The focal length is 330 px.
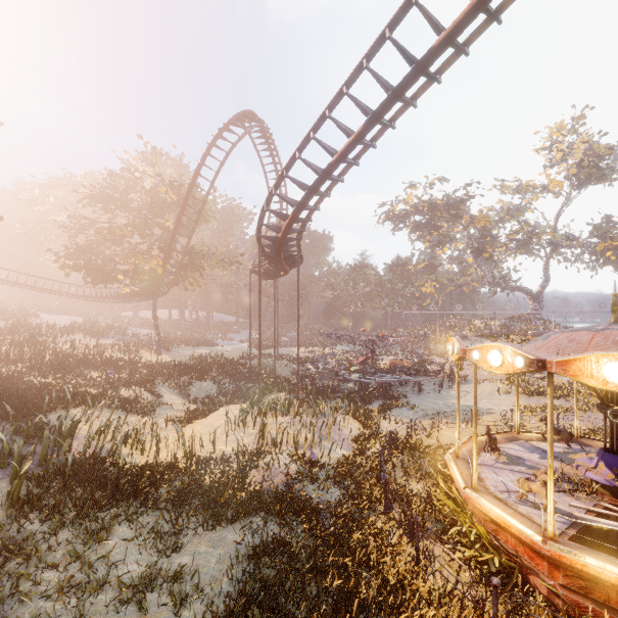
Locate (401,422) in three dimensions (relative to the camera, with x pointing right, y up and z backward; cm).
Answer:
(498, -613, -1761)

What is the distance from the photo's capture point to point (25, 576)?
5.54 meters

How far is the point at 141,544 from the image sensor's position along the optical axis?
272 inches

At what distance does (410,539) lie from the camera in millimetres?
8187

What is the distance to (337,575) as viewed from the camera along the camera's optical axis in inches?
275

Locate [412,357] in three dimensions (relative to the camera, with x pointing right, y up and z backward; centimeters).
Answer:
(1345, -635, -4296)

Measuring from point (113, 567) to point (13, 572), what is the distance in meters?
1.55

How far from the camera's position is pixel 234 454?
451 inches

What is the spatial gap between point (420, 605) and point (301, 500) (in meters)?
3.46

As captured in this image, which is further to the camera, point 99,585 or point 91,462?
point 91,462

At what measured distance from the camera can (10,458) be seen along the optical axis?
9595mm

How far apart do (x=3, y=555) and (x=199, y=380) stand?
1801cm

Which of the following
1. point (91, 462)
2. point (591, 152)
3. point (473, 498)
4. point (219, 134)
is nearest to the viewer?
point (473, 498)

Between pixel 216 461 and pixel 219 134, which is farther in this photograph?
pixel 219 134

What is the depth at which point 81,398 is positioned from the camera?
16.0 meters

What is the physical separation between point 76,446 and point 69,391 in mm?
7221

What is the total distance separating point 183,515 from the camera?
8799 mm

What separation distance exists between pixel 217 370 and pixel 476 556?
21.9 m

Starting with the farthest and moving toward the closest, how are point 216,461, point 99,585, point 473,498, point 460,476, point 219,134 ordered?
point 219,134 > point 216,461 > point 460,476 > point 473,498 > point 99,585

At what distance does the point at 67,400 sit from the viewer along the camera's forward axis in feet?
52.2

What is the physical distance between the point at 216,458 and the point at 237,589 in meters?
5.62

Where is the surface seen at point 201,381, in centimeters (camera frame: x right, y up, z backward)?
(-779, -528, -2345)

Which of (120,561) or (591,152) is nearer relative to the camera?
(120,561)
